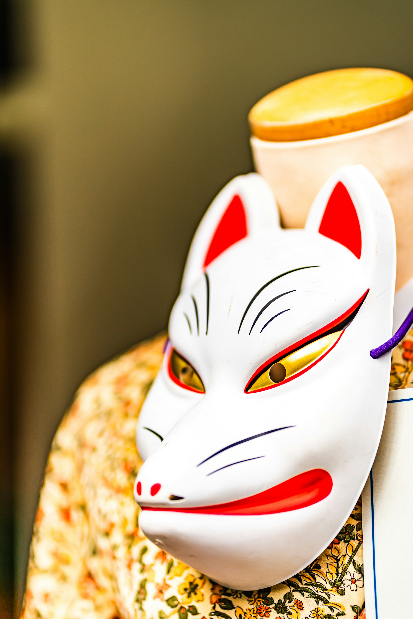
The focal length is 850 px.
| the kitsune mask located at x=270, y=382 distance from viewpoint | 45.7 centimeters |
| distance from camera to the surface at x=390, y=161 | 50.2 centimeters |
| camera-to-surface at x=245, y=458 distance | 43.9 centimeters |
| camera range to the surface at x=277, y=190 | 54.6 centimeters |
